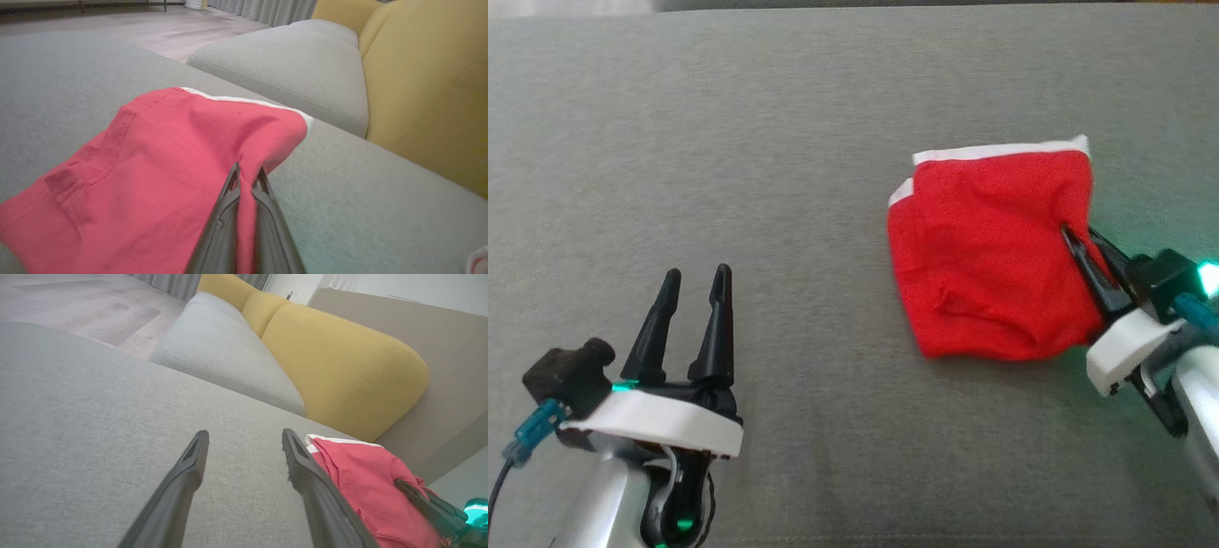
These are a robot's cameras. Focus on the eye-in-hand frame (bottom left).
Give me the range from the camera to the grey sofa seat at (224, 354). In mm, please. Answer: The depth is 620 millimeters.
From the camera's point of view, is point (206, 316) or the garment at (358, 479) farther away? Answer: Point (206, 316) is further.
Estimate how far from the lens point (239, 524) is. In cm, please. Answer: Maybe 17.8 centimeters.
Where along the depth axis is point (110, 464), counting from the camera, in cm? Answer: I'd estimate 16.5 centimeters.
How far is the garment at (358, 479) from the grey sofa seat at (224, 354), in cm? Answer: Looks like 52.8 centimeters.
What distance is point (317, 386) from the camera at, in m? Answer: Close to 0.747 meters.
